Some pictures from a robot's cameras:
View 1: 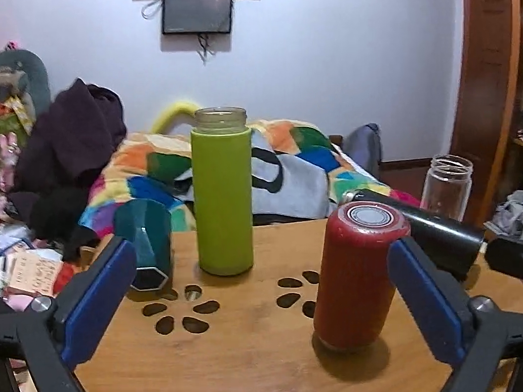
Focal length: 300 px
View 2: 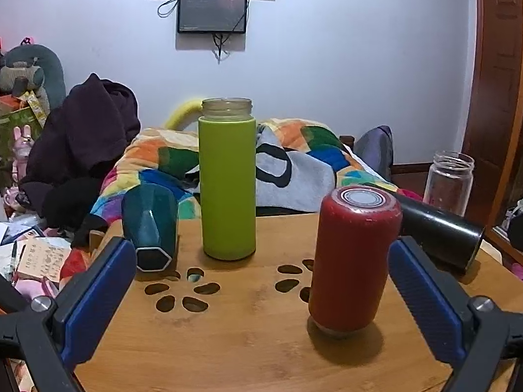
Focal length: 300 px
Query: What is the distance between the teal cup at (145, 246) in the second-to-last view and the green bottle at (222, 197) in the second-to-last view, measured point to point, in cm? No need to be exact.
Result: 10
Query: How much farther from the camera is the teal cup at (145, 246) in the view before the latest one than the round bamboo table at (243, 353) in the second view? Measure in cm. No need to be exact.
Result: 7
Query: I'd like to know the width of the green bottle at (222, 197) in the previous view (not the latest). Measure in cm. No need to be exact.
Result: 6
